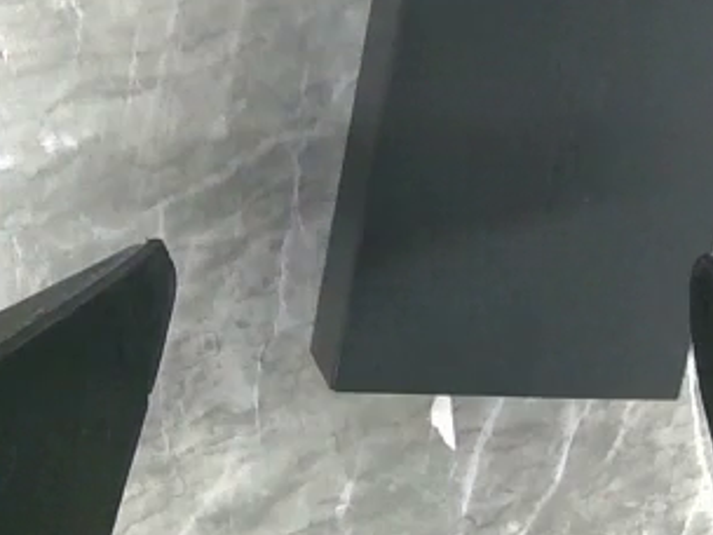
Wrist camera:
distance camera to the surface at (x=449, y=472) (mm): 269
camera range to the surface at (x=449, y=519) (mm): 274
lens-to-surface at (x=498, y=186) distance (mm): 216
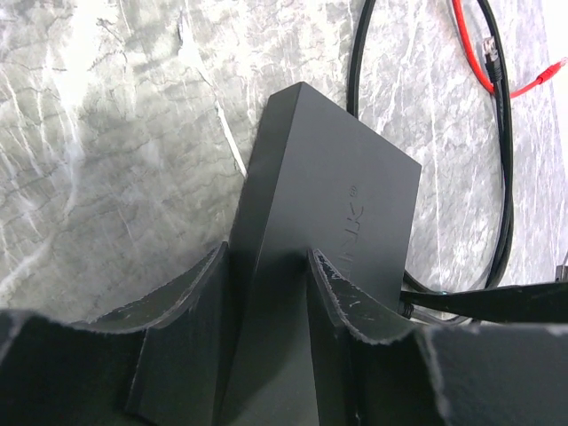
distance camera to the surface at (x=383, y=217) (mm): 185
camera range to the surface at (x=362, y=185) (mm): 174
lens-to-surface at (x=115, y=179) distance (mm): 128
